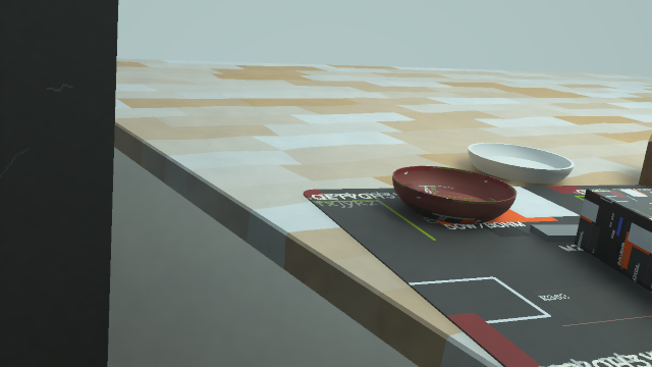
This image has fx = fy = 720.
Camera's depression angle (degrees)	16
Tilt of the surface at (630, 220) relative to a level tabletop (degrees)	90
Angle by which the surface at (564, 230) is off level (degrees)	1
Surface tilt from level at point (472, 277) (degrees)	0
